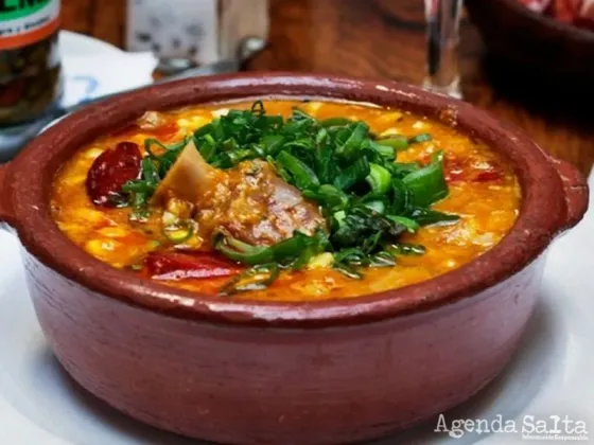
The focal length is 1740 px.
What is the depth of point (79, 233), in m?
0.555
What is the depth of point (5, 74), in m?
0.733
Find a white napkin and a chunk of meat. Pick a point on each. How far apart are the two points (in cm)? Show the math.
White napkin: at (104, 74), depth ~ 82.1 cm
Chunk of meat: at (240, 199), depth ~ 54.9 cm
Difference across the image ~ 9.6 cm
Depth difference = 82.1 - 54.9 = 27.2 cm
Distance = sqrt(difference across the image**2 + depth difference**2) = sqrt(9.6**2 + 27.2**2) = 28.8 cm
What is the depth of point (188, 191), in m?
0.557
